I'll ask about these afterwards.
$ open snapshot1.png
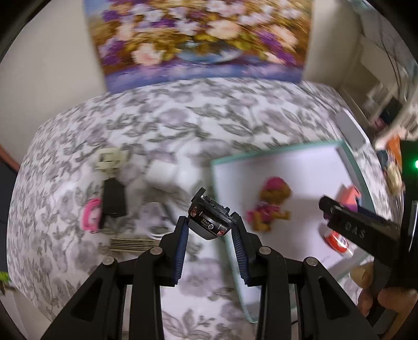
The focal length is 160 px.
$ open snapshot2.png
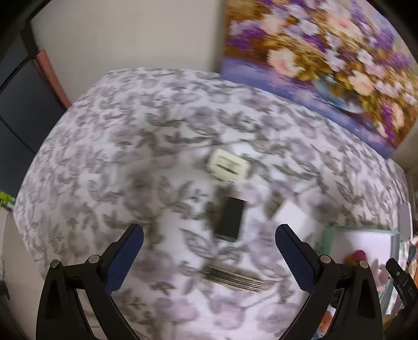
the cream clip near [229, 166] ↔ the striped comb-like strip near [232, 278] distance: 16cm
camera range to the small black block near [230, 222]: 18cm
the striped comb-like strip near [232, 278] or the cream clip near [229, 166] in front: the striped comb-like strip
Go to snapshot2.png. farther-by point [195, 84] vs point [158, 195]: 12cm
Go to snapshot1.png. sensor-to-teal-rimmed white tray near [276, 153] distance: 24cm
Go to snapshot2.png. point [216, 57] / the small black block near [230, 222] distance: 44cm
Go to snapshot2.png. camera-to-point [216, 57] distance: 36cm
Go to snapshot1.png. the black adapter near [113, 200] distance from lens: 20cm
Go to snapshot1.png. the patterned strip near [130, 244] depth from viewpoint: 19cm
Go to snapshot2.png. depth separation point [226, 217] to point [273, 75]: 12cm
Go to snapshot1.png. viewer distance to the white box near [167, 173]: 23cm
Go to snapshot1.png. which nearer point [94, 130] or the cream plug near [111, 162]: the cream plug near [111, 162]
